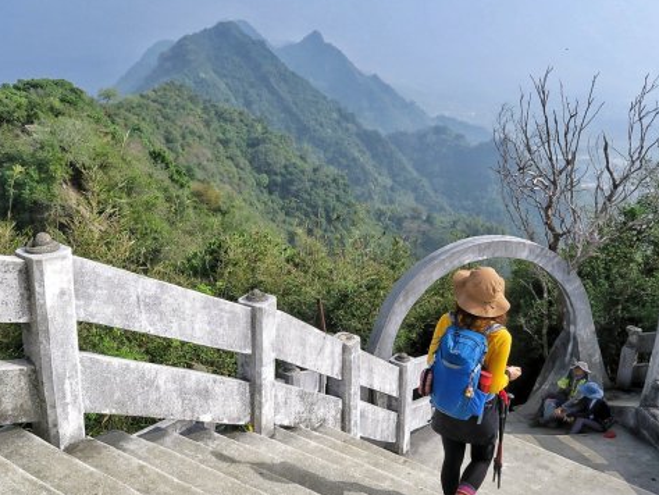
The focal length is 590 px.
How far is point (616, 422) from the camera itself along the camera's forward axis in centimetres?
717

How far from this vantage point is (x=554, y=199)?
8.77 meters

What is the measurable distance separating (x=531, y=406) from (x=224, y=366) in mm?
4064

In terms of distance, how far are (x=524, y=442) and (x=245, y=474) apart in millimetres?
4104

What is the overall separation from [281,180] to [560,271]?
64.0 m

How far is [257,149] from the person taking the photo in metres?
72.5

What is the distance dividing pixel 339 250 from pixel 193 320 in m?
10.1

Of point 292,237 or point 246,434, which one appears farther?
point 292,237

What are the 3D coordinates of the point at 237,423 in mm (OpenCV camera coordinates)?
(-575, 1092, 3624)

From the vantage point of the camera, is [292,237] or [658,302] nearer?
[658,302]

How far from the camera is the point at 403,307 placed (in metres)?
5.95

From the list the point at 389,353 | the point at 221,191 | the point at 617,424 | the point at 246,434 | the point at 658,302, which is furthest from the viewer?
the point at 221,191

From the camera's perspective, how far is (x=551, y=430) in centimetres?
727

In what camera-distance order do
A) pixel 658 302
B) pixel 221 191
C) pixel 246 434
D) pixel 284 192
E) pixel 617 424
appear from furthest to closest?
pixel 284 192 > pixel 221 191 > pixel 658 302 > pixel 617 424 > pixel 246 434

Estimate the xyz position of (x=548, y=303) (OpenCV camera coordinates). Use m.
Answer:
(3.54, 0.92, 9.79)

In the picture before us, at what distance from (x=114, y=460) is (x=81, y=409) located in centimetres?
29

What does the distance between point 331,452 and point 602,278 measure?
719 centimetres

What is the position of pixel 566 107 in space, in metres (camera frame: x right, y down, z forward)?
(3.70, -2.18, 9.51)

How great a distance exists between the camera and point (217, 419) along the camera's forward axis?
3.46m

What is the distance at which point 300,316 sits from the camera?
32.2ft

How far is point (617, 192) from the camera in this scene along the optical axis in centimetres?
891

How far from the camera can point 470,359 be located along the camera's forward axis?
10.4ft

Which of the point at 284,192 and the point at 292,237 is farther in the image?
the point at 284,192
